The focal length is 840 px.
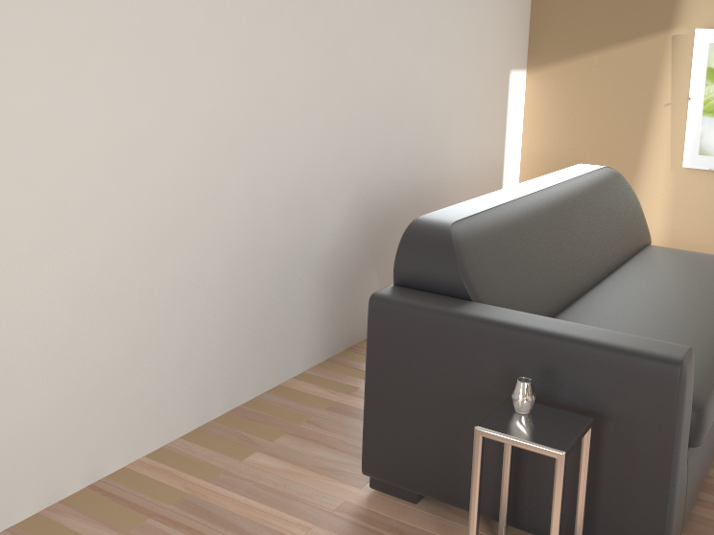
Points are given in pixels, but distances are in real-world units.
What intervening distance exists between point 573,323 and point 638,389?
0.88ft

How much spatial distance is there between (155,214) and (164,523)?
0.94m

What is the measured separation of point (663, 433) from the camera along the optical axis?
7.25 feet

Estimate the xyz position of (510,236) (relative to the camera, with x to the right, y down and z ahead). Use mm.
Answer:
(526, -110, 2928)

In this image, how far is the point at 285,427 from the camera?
3.19 metres

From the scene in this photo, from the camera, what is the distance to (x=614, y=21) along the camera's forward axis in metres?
5.08

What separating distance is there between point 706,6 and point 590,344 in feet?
11.0

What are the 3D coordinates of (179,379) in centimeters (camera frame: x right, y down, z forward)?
(-62, 39, 301)

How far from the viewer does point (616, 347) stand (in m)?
2.25

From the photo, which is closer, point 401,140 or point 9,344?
point 9,344

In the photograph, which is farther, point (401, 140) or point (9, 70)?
point (401, 140)

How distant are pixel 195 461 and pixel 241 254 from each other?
2.48 ft

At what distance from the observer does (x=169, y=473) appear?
9.27 ft

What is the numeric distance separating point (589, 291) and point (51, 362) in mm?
1998

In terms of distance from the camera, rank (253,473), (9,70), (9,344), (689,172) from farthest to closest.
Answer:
(689,172), (253,473), (9,344), (9,70)

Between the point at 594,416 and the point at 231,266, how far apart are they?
144cm

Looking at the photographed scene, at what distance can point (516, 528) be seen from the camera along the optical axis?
2618 millimetres

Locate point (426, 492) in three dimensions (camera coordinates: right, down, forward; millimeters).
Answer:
(206, 666, 2628)

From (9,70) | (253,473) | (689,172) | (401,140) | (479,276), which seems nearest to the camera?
(9,70)

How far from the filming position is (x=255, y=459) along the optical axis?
2940mm

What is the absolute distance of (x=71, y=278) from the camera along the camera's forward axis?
250cm

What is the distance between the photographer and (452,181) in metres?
4.72

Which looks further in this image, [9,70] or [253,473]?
[253,473]
